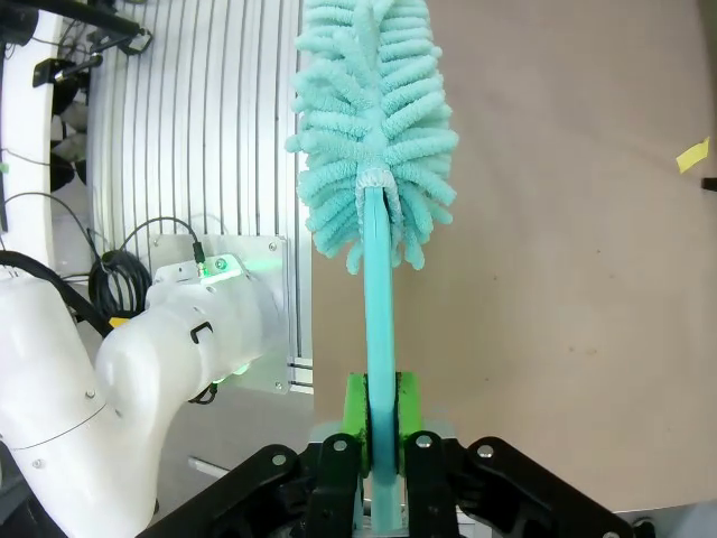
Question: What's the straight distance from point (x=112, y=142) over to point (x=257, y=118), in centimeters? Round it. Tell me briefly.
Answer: Straight-line distance, point (x=112, y=142) to point (x=257, y=118): 25 centimeters.

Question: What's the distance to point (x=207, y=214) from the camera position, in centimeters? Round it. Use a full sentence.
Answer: Judging by eye, point (x=207, y=214) is 46 centimeters from the camera.

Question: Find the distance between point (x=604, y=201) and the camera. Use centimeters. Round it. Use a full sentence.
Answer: The z-distance from the camera to point (x=604, y=201) is 30 centimeters.

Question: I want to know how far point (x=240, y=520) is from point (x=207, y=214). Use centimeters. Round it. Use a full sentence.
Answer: From point (x=240, y=520) to point (x=207, y=214) it is 42 centimeters.

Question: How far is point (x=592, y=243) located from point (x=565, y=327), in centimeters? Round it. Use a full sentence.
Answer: From point (x=592, y=243) to point (x=565, y=327) it is 8 centimeters.

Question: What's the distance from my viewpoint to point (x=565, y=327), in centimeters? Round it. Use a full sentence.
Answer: Point (x=565, y=327) appears at a camera distance of 34 centimeters.

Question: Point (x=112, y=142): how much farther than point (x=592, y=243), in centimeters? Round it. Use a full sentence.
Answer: Behind point (x=592, y=243), at a greater camera distance, sits point (x=112, y=142), by 17 centimeters.

